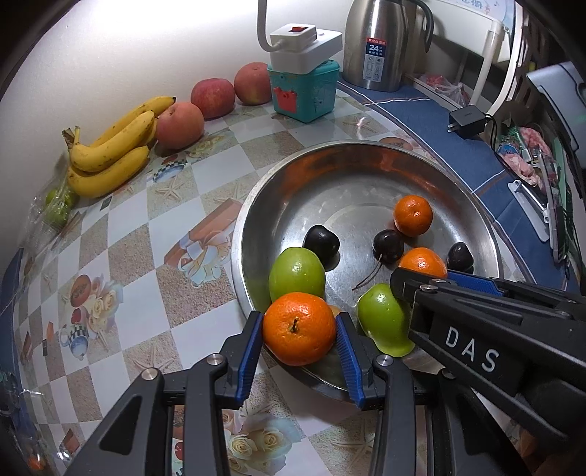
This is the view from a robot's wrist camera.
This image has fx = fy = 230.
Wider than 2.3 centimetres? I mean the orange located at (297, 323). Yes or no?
Yes.
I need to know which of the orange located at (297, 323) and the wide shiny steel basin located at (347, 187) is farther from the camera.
Comparing how far the orange located at (297, 323) and the wide shiny steel basin located at (347, 187) are from the camera, the farther is the wide shiny steel basin.
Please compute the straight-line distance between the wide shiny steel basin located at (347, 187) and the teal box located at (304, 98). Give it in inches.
The wide shiny steel basin located at (347, 187) and the teal box located at (304, 98) sit about 5.5 inches from each other.
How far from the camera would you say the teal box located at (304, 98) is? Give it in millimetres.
Looking through the camera, the teal box located at (304, 98) is about 234 millimetres away.
